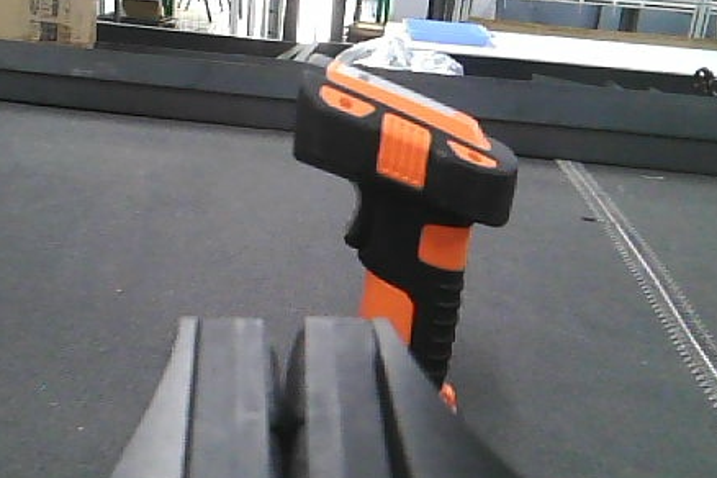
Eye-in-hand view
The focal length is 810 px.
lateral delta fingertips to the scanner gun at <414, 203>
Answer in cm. 5.8 cm right, roughly.
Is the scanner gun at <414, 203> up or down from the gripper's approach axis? It's down.
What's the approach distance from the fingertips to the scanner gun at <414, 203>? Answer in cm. Around 21.5 cm to go.
